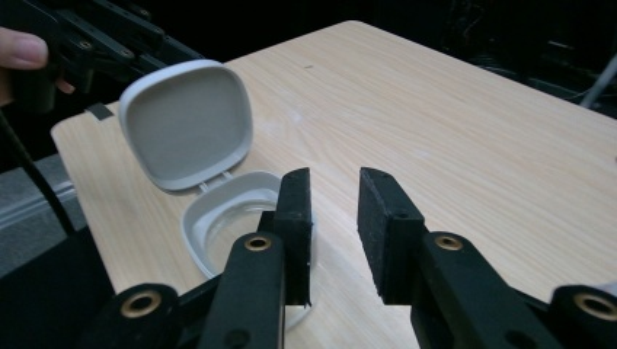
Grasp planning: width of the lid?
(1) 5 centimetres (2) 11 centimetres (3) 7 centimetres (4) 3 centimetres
3
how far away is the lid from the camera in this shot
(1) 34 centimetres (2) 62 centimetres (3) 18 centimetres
3
